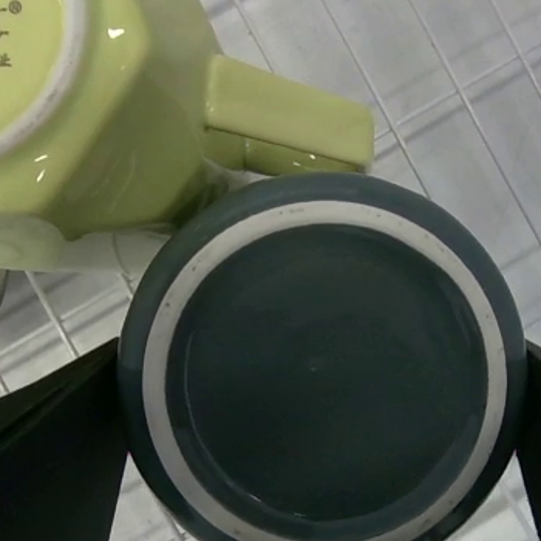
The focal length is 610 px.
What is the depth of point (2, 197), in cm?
9.3
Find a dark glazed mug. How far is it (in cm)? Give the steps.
Position in the image: (323, 343)
Opposite edges: (199, 540), (445, 212)
Span in pixels = √((445 − 199)² + (540 − 212)²) = 410 px
Actual span ≈ 7.8 cm
Distance from the camera = focal length × actual span ÷ span in pixels = 610 × 7.8 ÷ 410 = 11.6 cm
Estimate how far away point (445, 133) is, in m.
0.254
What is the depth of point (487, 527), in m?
0.255
